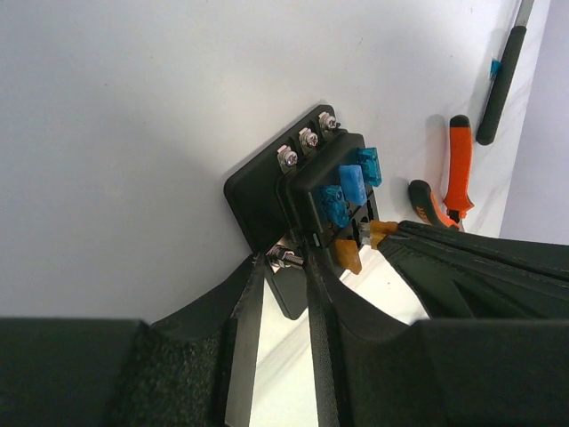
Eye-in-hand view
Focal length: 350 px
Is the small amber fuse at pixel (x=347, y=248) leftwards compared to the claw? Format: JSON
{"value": false}
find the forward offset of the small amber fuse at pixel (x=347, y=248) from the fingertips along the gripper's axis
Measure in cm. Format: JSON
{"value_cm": 0.6}
